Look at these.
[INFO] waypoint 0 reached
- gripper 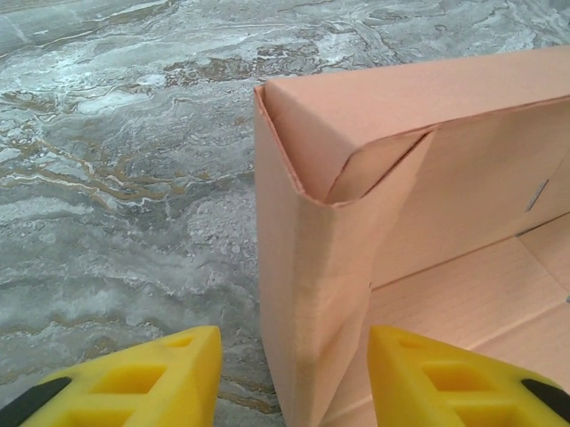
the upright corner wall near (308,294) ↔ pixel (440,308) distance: 10.7 cm
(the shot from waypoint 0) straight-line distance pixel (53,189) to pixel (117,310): 7.2 cm
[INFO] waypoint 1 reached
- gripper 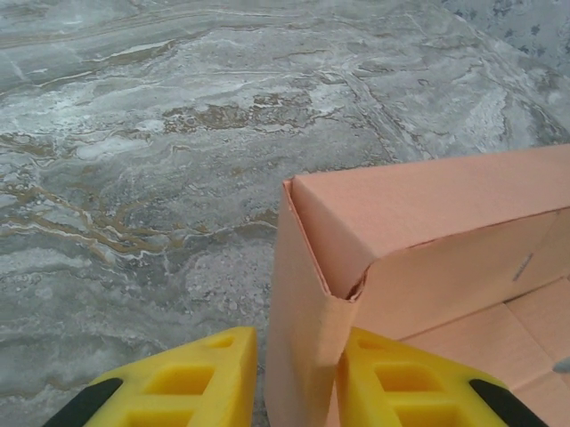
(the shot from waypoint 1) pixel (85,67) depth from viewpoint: 24.8 cm
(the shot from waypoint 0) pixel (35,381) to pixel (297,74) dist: 22.5 cm
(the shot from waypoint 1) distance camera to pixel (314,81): 30.5 cm
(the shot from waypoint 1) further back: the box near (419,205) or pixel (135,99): pixel (135,99)
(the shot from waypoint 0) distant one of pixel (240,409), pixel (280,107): pixel (240,409)
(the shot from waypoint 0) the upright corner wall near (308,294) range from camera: 7.1 cm
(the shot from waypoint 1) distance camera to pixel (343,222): 7.4 cm
